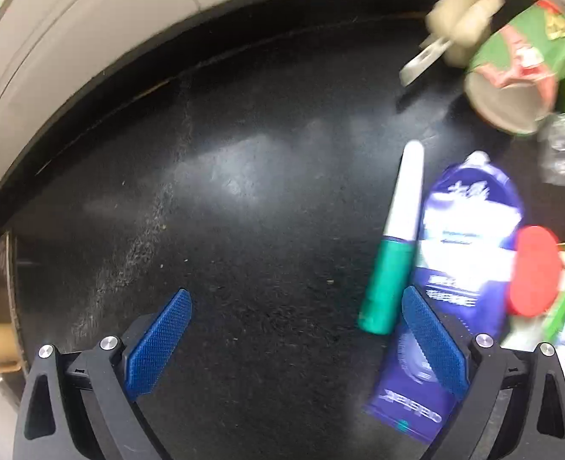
**Question:** From the camera's point of view, is the point at [312, 197] or the point at [153, 335] farther away? Reply in plain English.
**Answer:** When the point at [153, 335] and the point at [312, 197] are compared by camera distance, the farther is the point at [312, 197].

**Question:** how far is it the point at [192, 430] to the point at [153, 335]
(Unit: centimeters) Reply in plain English.
**Answer:** Going straight from the point at [192, 430] to the point at [153, 335] covers 23.7 centimetres.

**Question:** Depth of the point at [192, 430] from the viewer? (Unit: centimeters) Reply in plain English.
**Answer:** The point at [192, 430] lies at roughly 21.4 centimetres from the camera.

**Question:** closer one? the point at [367, 282] / the point at [219, 215]
Reply in plain English.
**Answer:** Looking at the point at [367, 282] and the point at [219, 215], the camera sits closer to the point at [367, 282].

**Question:** From this vantage point, how far off is the point at [293, 189]? (Unit: centimeters) Reply in plain English.
**Answer:** In this image, the depth of the point at [293, 189] is roughly 24.3 centimetres.

**Question:** What's the distance between the point at [219, 215] and the point at [367, 282]? (Unit: centimeters) Reply in plain English.
**Answer:** The distance from the point at [219, 215] to the point at [367, 282] is 15.2 centimetres.

**Question:** What's the range from the camera to the point at [249, 235]? (Unit: centimeters) Reply in plain English.
**Answer:** Measured from the camera, the point at [249, 235] is 24.3 centimetres away.

